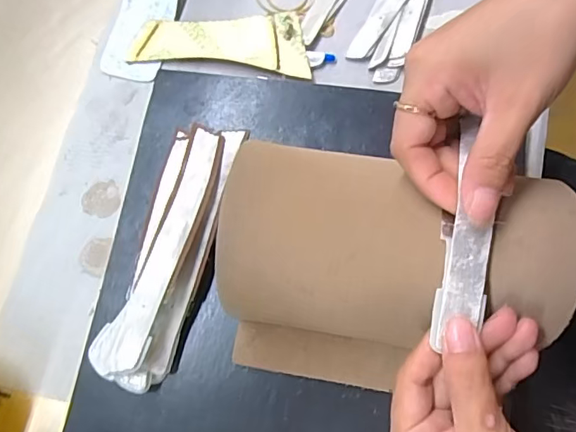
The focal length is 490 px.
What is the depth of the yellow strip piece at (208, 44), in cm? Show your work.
Edges: (132, 43), (309, 60)
Actual size ~ 15.4 cm
Apparent size = sqrt((309 - 132)**2 + (60 - 43)**2) = 178 px
Distance from the camera = focal length * actual size / apparent size = 490 * 15.4 / 178 = 42.4 cm
